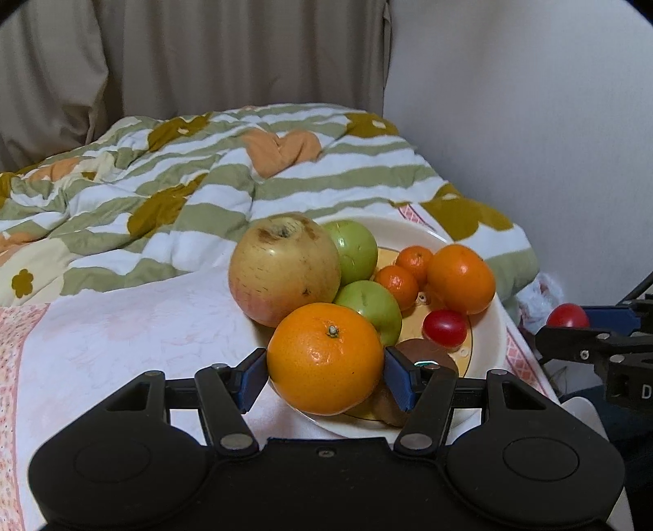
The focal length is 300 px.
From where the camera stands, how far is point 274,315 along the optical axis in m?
0.178

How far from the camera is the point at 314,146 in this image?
775mm

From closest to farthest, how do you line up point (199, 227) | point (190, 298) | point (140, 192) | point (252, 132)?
point (190, 298) → point (199, 227) → point (140, 192) → point (252, 132)

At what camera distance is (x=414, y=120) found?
993 millimetres

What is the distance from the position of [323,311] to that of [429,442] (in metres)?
0.091

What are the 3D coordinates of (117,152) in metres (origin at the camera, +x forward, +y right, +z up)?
(0.736, -0.669, 0.422)

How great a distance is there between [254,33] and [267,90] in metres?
0.281

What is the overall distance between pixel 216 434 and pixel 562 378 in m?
0.883

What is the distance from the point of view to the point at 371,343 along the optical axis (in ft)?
0.458

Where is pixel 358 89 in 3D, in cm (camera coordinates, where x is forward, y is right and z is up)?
(118.3, 14.6, 89.3)

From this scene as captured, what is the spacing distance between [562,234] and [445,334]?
620 mm

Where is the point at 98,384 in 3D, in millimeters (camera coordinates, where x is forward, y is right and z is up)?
(189, -187, -82)

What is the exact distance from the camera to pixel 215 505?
0.137 feet

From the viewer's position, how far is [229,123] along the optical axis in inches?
34.09

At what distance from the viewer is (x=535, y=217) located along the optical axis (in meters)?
0.642

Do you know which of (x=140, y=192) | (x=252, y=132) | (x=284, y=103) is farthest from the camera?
(x=284, y=103)

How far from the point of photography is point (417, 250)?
0.841ft

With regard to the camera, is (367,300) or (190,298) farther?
(190,298)

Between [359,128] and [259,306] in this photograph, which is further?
[359,128]

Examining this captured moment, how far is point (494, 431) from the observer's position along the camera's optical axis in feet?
0.195

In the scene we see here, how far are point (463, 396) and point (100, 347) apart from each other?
273 millimetres

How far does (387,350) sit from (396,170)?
688mm

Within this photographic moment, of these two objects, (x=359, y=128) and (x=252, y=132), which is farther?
(x=359, y=128)
